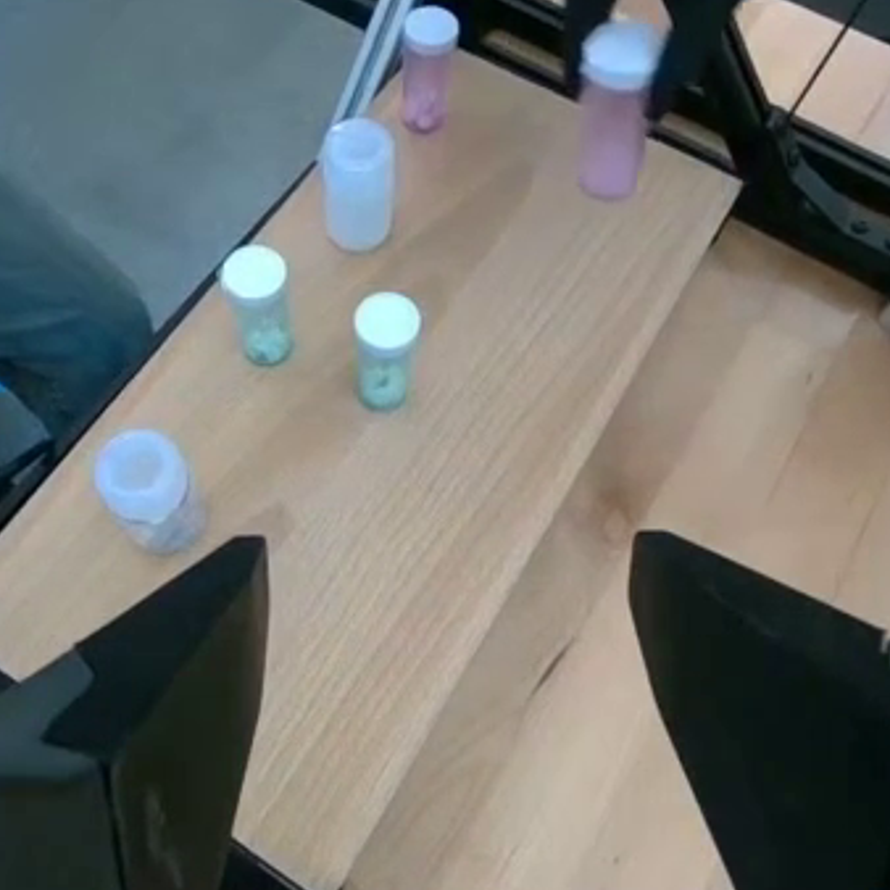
If I poke the right side of the pinkish bottle located at <622, 48>, as seen in the image, does it move closer to the white cap located at <140, 477>?
[a] no
[b] yes

b

Splitting the image with a vertical line between the pinkish bottle located at <622, 48> and the white cap located at <140, 477>, is the white cap located at <140, 477> in the left or right part?
[a] right
[b] left

b

If you read the image row by row starting at the top edge, which of the small medicine bottle located at <254, 272> or the pinkish bottle located at <622, 48> comes up first?
[a] the pinkish bottle
[b] the small medicine bottle

a

Pulling the small medicine bottle located at <254, 272> to centre it in the picture: is the leading edge its right or left side?
[a] left
[b] right

b

To tow the small medicine bottle located at <254, 272> further from the centre of the photo, which side of it should the rope be tied to, left or right?
[a] left
[b] right

a

